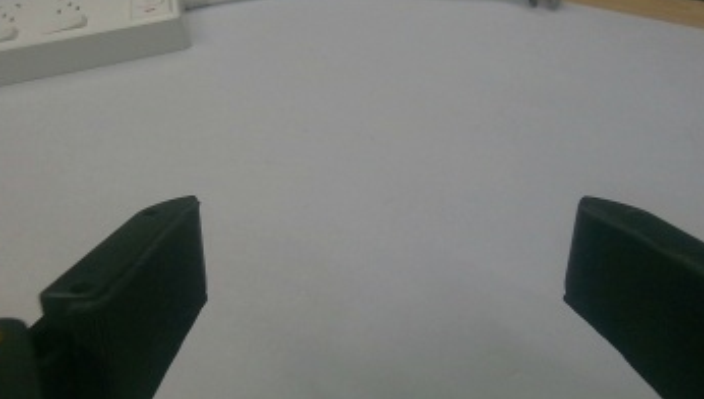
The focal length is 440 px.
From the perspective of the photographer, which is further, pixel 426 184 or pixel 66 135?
pixel 66 135

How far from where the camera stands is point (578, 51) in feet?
0.977

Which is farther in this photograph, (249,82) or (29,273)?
(249,82)

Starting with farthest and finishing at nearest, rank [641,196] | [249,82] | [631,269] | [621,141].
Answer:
[249,82] > [621,141] > [641,196] > [631,269]

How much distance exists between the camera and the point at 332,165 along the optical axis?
22.7cm

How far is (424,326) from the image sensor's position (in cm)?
16.9

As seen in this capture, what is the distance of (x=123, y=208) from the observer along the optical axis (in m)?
0.210

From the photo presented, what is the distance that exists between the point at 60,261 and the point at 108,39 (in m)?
0.171

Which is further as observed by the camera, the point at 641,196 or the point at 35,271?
the point at 641,196

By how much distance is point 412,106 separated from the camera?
0.259 m

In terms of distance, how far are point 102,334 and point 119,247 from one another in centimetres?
1.7

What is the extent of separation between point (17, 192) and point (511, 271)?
24.1 cm

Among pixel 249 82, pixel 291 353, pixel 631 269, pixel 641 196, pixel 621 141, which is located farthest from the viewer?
pixel 249 82

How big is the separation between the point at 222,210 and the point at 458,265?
4.33 inches

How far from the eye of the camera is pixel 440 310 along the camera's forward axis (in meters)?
0.174

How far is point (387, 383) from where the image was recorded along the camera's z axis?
15.5 centimetres

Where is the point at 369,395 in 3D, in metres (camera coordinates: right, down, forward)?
(0.006, 0.067, 0.153)

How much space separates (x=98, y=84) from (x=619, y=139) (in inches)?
12.36

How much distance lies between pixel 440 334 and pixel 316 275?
0.177 ft

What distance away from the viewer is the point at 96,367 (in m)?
0.060

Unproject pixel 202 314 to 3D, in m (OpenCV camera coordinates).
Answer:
(-0.059, 0.045, 0.173)

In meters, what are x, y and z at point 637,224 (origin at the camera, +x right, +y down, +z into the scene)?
(0.053, 0.005, 0.084)

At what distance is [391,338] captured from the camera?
0.166 metres
